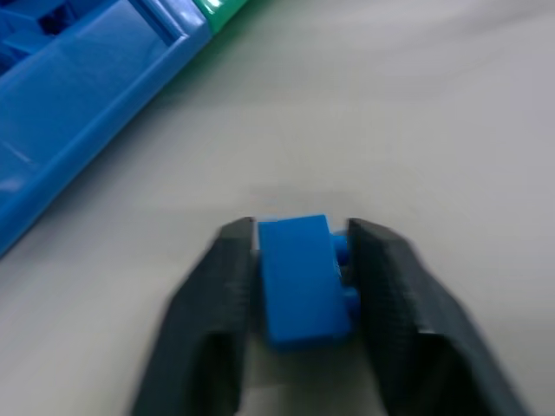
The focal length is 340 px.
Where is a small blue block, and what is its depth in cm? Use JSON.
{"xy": [298, 276], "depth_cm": 8.2}
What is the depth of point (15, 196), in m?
0.085
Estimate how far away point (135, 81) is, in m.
0.102
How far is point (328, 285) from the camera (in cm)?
8.1
